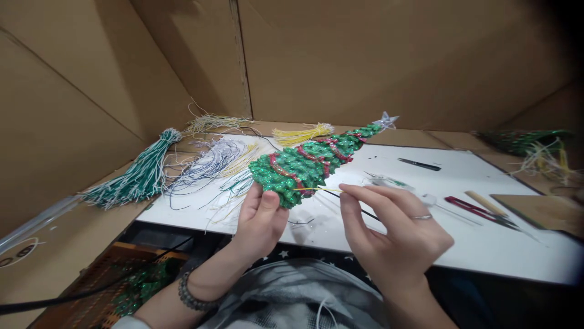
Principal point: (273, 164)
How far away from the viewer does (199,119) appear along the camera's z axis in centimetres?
62.3

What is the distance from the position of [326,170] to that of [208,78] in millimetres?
625

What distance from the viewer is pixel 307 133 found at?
0.500m

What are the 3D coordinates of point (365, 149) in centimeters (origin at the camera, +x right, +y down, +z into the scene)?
(30.8, -6.9, 48.5)

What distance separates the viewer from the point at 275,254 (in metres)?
0.368

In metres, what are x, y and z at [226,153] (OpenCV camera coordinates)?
(-0.142, -0.045, 0.438)

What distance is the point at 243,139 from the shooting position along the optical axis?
51.8 cm

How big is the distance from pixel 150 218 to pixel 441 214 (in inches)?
21.91

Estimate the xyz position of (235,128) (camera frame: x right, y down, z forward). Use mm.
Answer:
(-154, -194, 578)

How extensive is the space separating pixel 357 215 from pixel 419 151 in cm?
53.5

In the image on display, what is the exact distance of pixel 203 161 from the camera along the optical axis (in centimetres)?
40.5

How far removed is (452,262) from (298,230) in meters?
0.226

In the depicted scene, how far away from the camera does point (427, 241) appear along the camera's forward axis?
0.103 meters

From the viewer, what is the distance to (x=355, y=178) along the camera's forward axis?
36.4 centimetres

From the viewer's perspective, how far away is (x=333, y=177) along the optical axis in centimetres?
37.3

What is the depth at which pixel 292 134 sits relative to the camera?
49.8 centimetres
